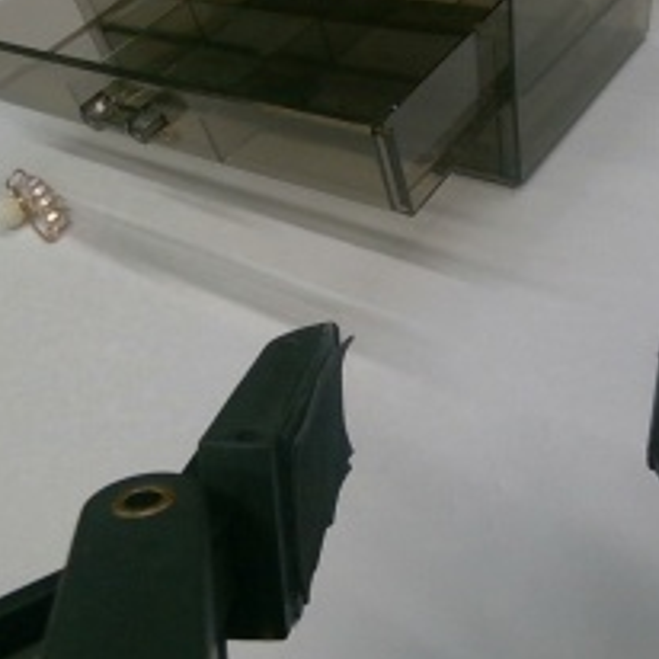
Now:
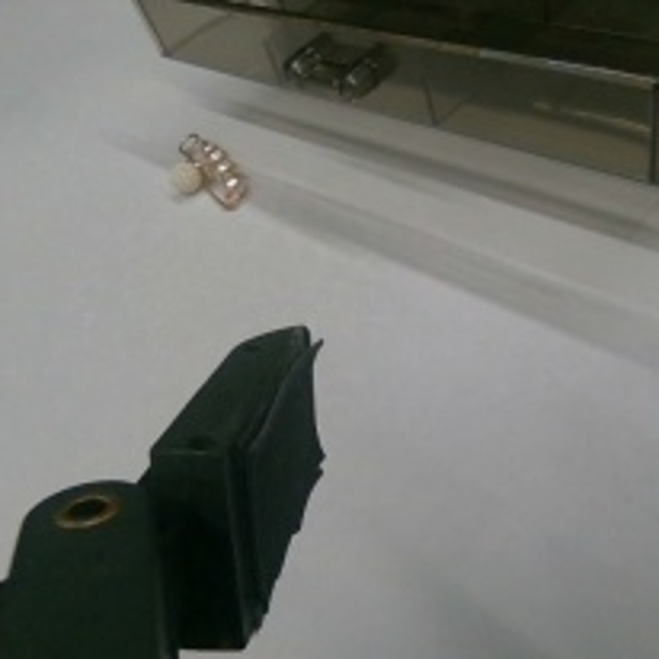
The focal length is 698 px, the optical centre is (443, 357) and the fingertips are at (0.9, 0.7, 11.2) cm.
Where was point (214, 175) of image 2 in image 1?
[36, 209]
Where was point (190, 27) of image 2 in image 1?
[5, 70]
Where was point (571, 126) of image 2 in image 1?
[346, 154]
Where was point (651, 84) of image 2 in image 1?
[368, 131]
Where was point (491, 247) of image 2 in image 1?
[283, 270]
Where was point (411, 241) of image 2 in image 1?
[214, 267]
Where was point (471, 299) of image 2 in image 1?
[260, 318]
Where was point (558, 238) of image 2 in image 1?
[343, 259]
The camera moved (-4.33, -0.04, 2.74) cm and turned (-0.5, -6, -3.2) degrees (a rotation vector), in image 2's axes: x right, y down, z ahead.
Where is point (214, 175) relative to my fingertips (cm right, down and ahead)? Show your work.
Same point in image 1: (36, 209)
Lens distortion: small
Without the rotation = (36, 209) rotated by (0.5, 6, 3.2) degrees = (136, 191)
Disparity in x = 136 − 214 = -78 px
Pixels from centre = 136 − 443 = -307 px
Depth = (focal length × move right − pixels from centre × move ahead) ÷ disparity = (698 × (-4.33) − (-307) × 2.74) ÷ (-78) = (-3022.34 − (-841.18)) ÷ (-78) = -2181.16 ÷ (-78) = 28.0 cm
Right of the camera = (x − centre x) × depth ÷ focal length = (214 − 443) × 28.0 ÷ 698 = -9.2 cm
Down from the camera = (y − centre y) × depth ÷ focal length = (175 − 357) × 28.0 ÷ 698 = -7.3 cm
From the fingertips = (right, down, depth) − fingertips = (-9.2, -7.3, 28.0) − (0.9, 0.7, 11.2) = (-10.1, -8.0, 16.8) cm
Between the fingers? no
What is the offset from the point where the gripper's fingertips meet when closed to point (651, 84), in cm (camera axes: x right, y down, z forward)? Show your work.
Same point in image 1: (368, 131)
Lens distortion: small
Without the rotation = (368, 131) rotated by (0.5, 6, 3.2) degrees = (454, 124)
Disparity in x = 454 − 651 = -197 px
Pixels from centre = 454 − 443 = 11 px
Depth = (focal length × move right − pixels from centre × move ahead) ÷ disparity = (698 × (-4.33) − 11 × 2.74) ÷ (-197) = (-3022.34 − 30.14) ÷ (-197) = -3052.48 ÷ (-197) = 15.5 cm
Right of the camera = (x − centre x) × depth ÷ focal length = (651 − 443) × 15.5 ÷ 698 = 4.6 cm
Down from the camera = (y − centre y) × depth ÷ focal length = (84 − 357) × 15.5 ÷ 698 = -6.1 cm
From the fingertips = (right, down, depth) − fingertips = (4.6, -6.1, 15.5) − (0.9, 0.7, 11.2) = (3.7, -6.8, 4.3) cm
Between the fingers? no
